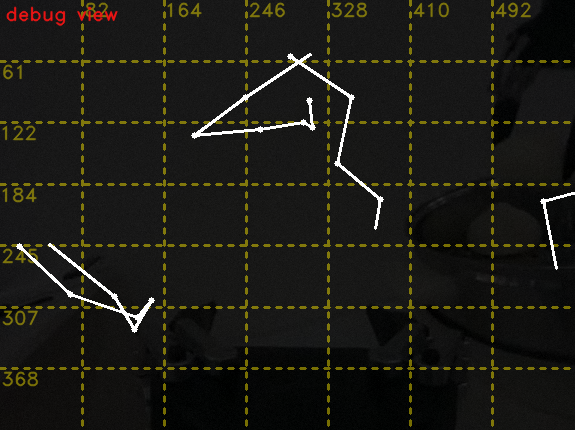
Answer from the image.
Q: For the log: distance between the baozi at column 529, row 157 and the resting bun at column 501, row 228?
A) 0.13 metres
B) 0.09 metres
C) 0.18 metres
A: A
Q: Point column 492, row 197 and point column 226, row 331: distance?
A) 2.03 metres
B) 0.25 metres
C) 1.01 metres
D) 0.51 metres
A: D
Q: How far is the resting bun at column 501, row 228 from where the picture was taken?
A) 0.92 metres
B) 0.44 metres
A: B
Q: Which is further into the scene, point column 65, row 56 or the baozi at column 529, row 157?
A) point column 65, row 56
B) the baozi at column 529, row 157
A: A
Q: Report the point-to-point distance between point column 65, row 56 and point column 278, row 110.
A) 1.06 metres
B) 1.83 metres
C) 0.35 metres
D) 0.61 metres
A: C
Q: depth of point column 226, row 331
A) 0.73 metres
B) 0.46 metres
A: A
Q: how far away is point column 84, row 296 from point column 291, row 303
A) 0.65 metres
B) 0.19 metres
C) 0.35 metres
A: C
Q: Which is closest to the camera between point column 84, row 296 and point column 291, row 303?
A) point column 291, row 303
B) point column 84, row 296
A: B
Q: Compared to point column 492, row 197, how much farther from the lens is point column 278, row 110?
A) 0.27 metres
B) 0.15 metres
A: B
